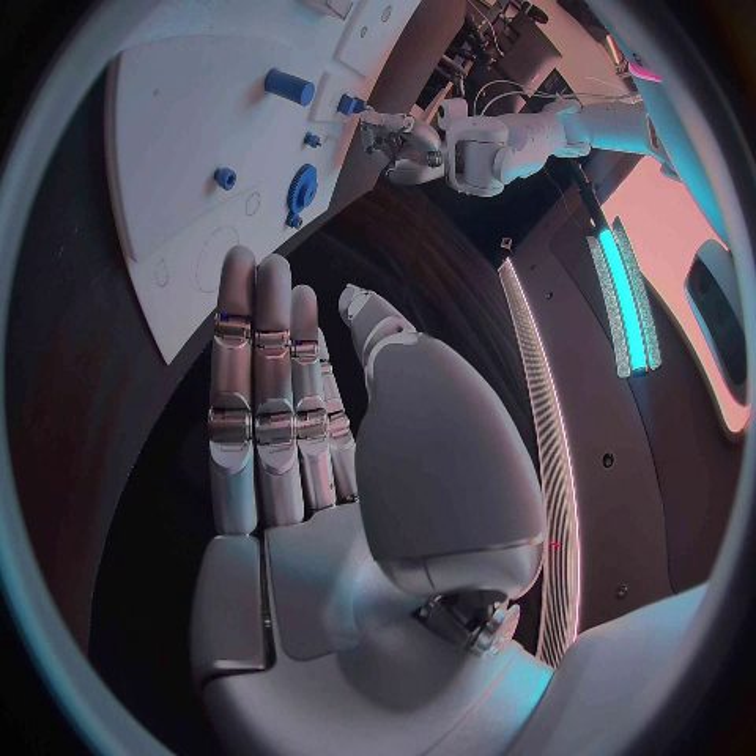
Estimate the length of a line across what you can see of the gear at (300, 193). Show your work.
True size ≈ 8.0 cm
Edges: (285, 225), (314, 167)
Size in the image = sqrt((314 - 285)^2 + (225 - 167)^2) = 65 px
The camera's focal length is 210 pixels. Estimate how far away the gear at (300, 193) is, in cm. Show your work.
Depth = focal length * true size / size in the image = 210 * 8.0 / 65 = 25.8 cm
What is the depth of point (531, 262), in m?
2.315
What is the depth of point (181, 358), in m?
0.194
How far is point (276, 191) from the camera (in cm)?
20.5
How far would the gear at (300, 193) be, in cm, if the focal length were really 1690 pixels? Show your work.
Depth = focal length * true size / size in the image = 1690 * 8.0 / 65 = 208.0 cm
